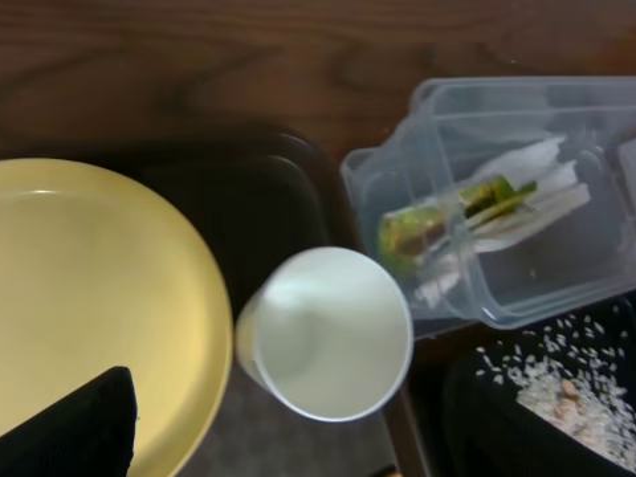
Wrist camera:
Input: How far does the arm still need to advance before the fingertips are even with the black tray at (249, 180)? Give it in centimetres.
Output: roughly 20.3 centimetres
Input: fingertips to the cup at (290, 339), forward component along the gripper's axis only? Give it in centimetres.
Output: roughly 13.9 centimetres
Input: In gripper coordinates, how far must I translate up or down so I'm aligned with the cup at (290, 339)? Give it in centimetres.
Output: 9.9 centimetres down
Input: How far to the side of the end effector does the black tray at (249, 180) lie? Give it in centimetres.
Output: 2.8 centimetres to the left
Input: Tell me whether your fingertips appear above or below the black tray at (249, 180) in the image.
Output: below
